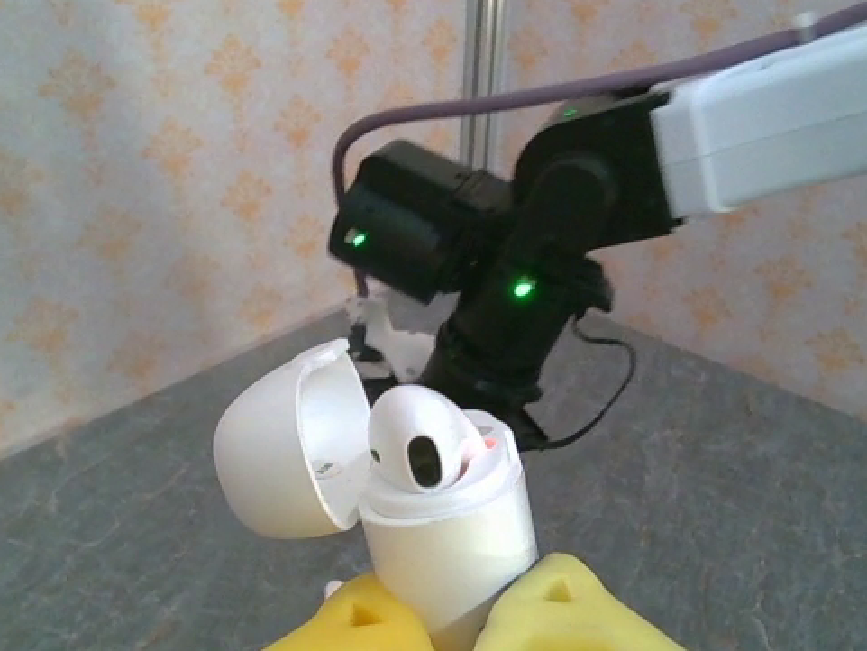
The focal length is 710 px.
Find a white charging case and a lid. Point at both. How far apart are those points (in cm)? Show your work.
White charging case: at (447, 534), depth: about 7.9 cm
Lid: at (291, 444), depth: about 8.0 cm
Offset across the image: about 2.0 cm
Depth offset = 8.0 - 7.9 = 0.1 cm
Distance = sqrt(offset across the image^2 + depth offset^2) = sqrt(2.0^2 + 0.1^2) = 2.0 cm
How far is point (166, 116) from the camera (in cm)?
62.0
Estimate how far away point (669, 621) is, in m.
0.486
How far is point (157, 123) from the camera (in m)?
0.616
